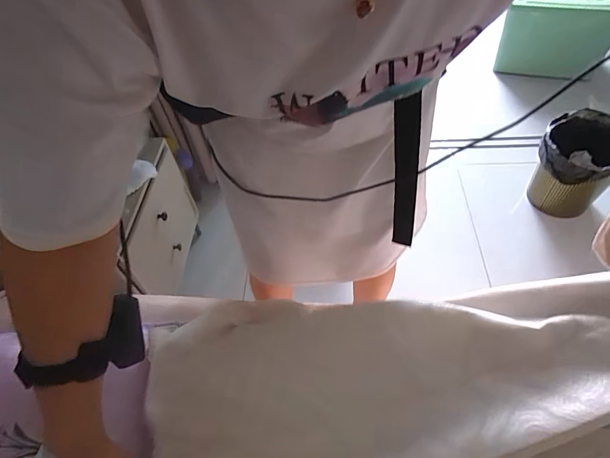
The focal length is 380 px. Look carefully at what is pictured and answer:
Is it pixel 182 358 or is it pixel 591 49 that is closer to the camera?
pixel 182 358

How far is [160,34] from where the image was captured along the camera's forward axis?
220 mm

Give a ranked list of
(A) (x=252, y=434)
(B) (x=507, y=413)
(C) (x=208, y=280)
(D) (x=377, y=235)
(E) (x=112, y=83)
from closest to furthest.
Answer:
(E) (x=112, y=83) < (B) (x=507, y=413) < (A) (x=252, y=434) < (D) (x=377, y=235) < (C) (x=208, y=280)

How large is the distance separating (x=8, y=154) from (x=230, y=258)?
115.4cm

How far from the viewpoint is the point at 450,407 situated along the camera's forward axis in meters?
0.457

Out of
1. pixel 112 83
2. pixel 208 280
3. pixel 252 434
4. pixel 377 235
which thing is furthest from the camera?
pixel 208 280

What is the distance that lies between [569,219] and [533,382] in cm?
113.3

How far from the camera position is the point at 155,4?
20.2cm

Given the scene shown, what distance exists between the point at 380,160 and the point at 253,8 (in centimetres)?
36.8

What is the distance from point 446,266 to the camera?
1282 mm

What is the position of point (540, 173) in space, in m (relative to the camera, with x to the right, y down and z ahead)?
(0.805, -0.189, 1.301)

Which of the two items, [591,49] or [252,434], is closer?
[252,434]

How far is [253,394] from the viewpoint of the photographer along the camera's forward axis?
548mm

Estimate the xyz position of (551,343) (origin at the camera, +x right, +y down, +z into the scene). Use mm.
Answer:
(283, 132, 436)

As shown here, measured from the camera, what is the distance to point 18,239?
0.255m

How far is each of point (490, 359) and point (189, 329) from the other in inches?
17.31

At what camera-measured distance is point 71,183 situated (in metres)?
0.263

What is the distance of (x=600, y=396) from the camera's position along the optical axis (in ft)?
1.238

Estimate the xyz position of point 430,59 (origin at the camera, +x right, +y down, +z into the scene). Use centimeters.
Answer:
(9.6, -13.1, 29.2)

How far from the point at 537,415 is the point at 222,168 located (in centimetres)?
51.0

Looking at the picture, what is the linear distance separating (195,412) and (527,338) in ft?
1.467

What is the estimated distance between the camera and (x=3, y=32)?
185mm

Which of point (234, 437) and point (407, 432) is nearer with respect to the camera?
point (407, 432)
